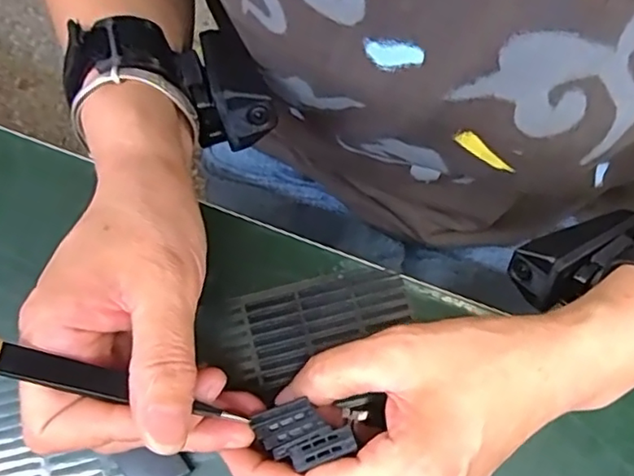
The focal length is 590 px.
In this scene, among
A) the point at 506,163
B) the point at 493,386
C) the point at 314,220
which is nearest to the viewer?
the point at 493,386

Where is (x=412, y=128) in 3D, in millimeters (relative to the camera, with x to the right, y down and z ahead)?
(48, -52, 311)

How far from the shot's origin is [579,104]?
26.6 centimetres

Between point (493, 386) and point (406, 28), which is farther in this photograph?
point (406, 28)

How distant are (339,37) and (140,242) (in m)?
0.131

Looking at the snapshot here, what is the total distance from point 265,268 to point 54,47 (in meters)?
1.101

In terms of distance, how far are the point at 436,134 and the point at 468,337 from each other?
12.5 centimetres

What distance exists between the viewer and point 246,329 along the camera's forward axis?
0.281m

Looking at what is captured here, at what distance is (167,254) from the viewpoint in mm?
218

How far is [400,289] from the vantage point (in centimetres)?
28.7

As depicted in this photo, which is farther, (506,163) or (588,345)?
(506,163)

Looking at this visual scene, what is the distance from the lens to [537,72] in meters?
0.257

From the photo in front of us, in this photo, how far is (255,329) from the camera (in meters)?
0.281

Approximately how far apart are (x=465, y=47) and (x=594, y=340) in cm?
12.9

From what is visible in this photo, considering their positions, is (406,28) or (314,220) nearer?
(406,28)

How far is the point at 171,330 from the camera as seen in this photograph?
0.674 feet

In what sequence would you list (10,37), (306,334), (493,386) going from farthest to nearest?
(10,37) > (306,334) > (493,386)

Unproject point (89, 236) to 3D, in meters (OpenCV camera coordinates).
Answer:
(-0.083, 0.001, 0.222)

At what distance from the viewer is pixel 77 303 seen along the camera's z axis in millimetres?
207

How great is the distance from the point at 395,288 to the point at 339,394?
0.073 meters

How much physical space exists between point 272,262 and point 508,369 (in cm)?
12.7

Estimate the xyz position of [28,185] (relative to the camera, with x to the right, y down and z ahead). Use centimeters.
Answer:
(-14.4, -2.4, 30.5)

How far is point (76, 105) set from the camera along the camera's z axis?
0.286m
